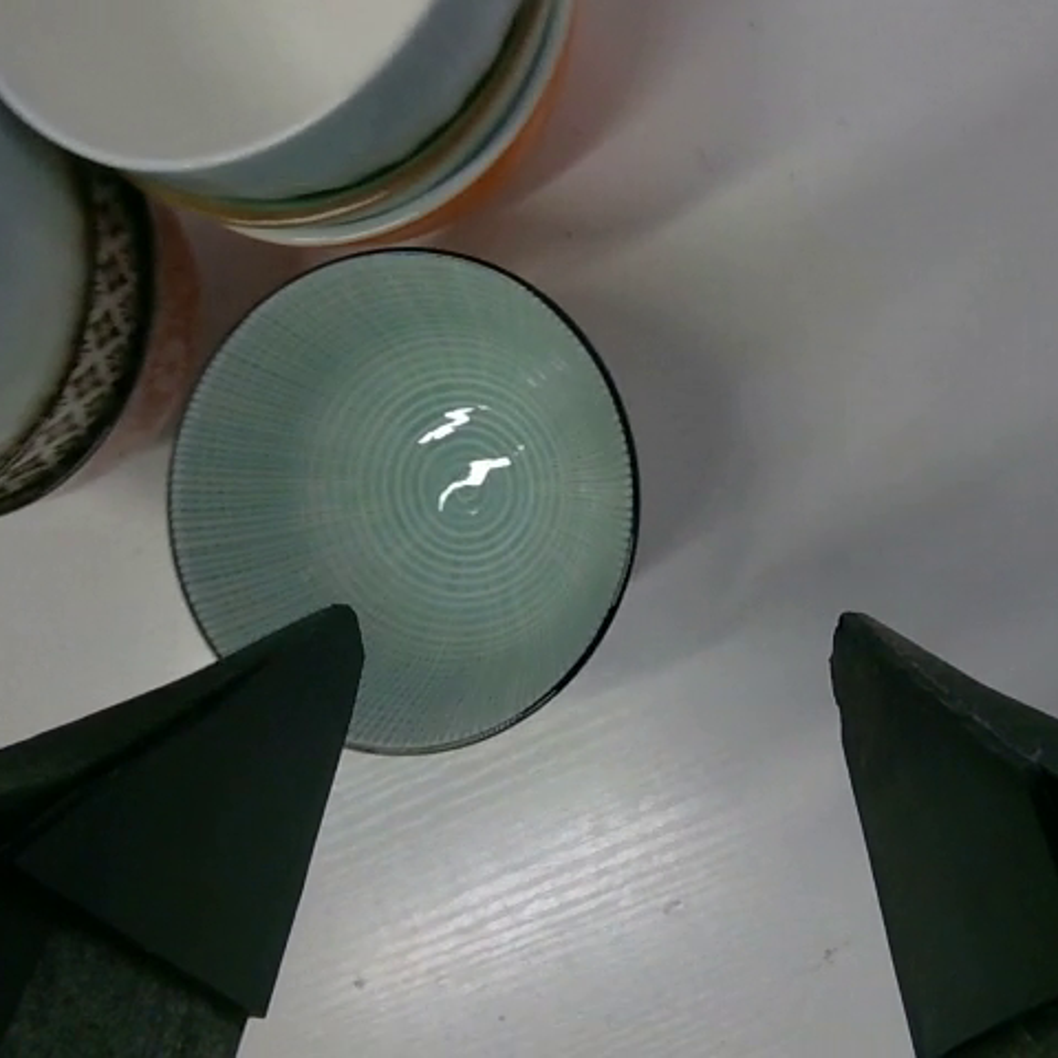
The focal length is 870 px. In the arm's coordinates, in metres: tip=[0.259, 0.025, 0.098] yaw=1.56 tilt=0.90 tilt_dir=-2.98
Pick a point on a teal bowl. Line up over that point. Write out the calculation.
Teal bowl: at (406, 446)
Going straight down, the gripper lands at: (673, 595)
Offset right in the image ~ -0.071 m
Offset up in the image ~ 0.041 m
Image right, in the arm's axes = (cos(yaw), sin(yaw)) = (cos(1.56), sin(1.56)) = (0.011, 1.000)
Image up, in the arm's axes = (-sin(yaw), cos(yaw)) = (-1.000, 0.011)
Move = offset right * image right + offset up * image up = -0.071 * (0.011, 1.000) + 0.041 * (-1.000, 0.011) = (-0.042, -0.071) m
Target = tip + move = (0.259, 0.025) + (-0.042, -0.071) = (0.217, -0.046) m
Distance to move = sqrt((-0.042)**2 + (-0.071)**2) = 0.082 m
Lined up before the move (within 0.02 m)? 0.082 >= 0.02, so no
